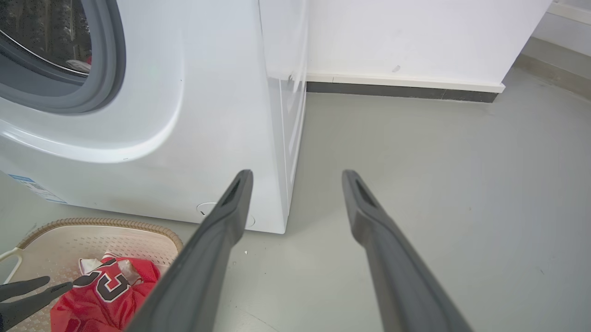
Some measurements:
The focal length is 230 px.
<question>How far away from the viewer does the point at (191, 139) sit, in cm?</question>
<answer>Around 28.0 cm</answer>
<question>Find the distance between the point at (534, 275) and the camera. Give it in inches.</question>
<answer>Around 17.0 in</answer>
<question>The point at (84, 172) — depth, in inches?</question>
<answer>Around 15.1 in</answer>
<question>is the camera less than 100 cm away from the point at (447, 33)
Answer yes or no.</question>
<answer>Yes</answer>
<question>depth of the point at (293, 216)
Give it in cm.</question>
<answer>Around 53.4 cm</answer>
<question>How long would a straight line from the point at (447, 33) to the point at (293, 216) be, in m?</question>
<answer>Around 0.696 m</answer>
